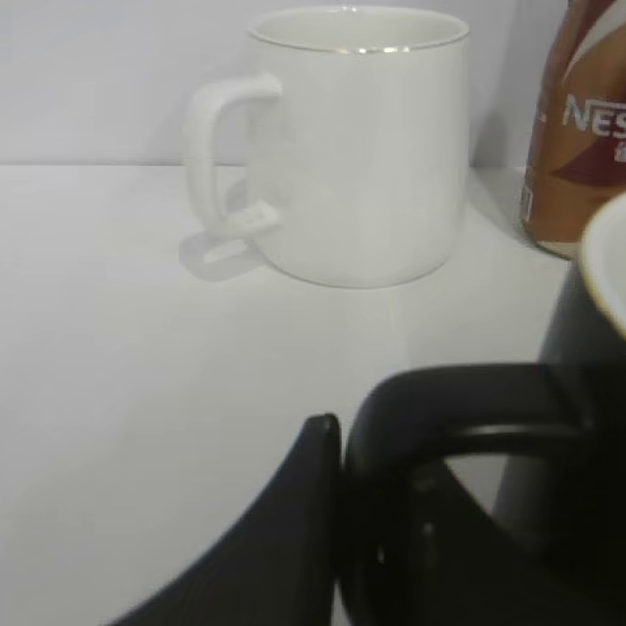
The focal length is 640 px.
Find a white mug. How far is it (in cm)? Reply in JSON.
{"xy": [359, 88], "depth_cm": 20.7}
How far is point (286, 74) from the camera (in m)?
0.210
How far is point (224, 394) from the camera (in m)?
0.192
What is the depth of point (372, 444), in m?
0.087
